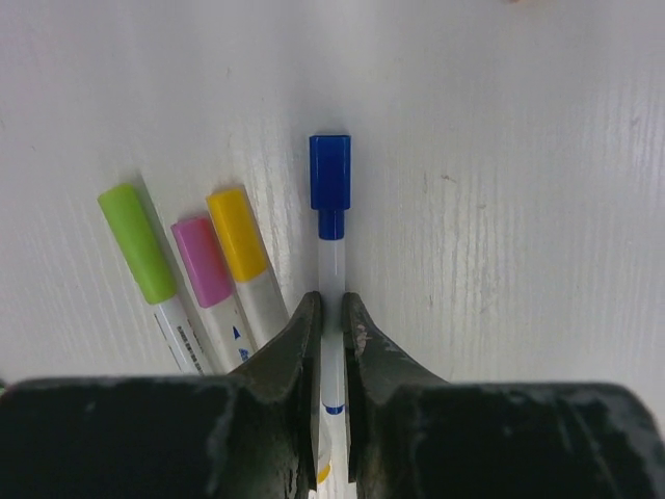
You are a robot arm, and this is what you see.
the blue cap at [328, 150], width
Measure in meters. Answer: 0.012 meters wide.
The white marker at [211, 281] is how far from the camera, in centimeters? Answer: The depth is 14.1 centimeters.
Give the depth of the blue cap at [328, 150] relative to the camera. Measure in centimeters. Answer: About 12.5 centimeters.
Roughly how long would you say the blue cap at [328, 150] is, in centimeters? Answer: Roughly 3.3 centimeters at its longest.
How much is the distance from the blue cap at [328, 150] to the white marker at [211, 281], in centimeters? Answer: Close to 6.1 centimeters.
